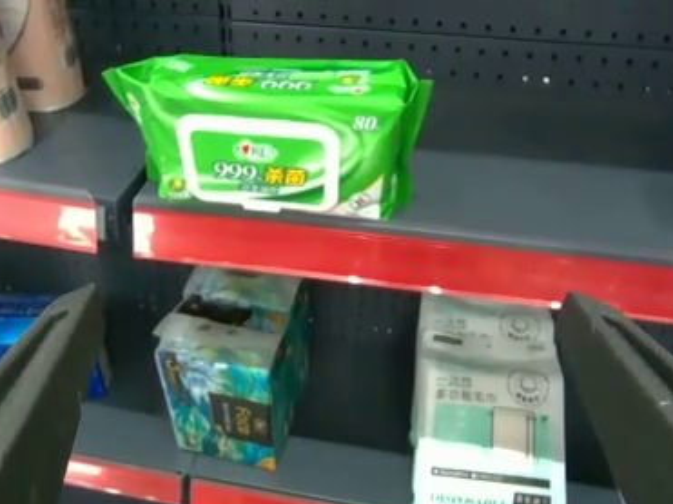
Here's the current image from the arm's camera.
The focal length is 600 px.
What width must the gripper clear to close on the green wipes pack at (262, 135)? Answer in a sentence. The green wipes pack at (262, 135) measures 10.5 centimetres across.
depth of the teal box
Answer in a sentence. Seen from the camera, the teal box lies at a depth of 62.1 centimetres.
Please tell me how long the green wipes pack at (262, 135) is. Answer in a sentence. The longest measurement of the green wipes pack at (262, 135) is around 19.4 centimetres.
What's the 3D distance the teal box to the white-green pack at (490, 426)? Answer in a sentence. In the real scene, the teal box and the white-green pack at (490, 426) are separated by 30.7 centimetres, point to point.
